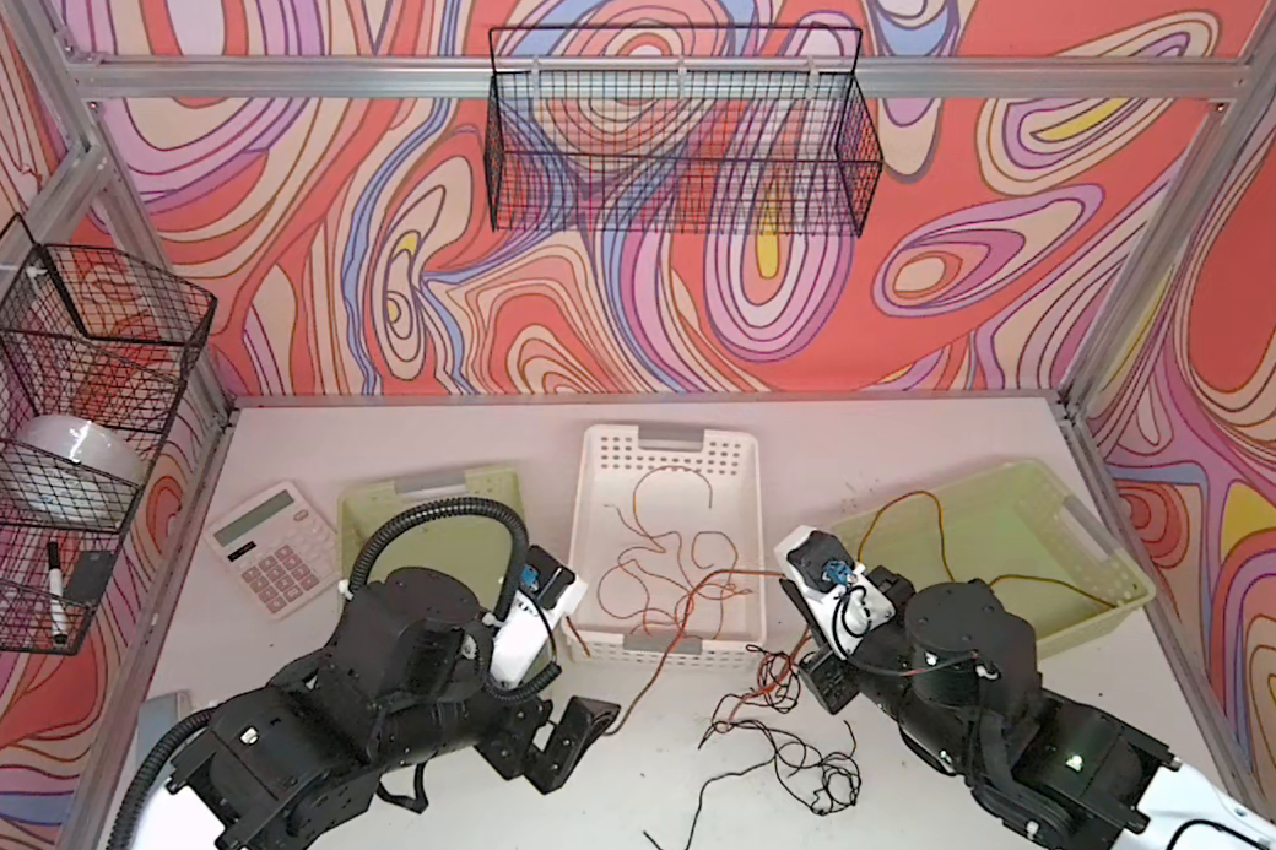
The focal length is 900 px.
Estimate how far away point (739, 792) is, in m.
0.89
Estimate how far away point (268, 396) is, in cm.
127.1
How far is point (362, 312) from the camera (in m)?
1.17
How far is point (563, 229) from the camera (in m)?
1.10
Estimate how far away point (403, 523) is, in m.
0.48
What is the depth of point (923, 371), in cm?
126.6
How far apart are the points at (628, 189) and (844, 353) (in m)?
0.39
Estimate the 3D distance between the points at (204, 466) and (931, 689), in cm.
101.3
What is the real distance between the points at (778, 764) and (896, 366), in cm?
62.9
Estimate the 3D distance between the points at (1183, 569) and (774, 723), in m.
0.56
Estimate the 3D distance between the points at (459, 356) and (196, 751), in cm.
82.4
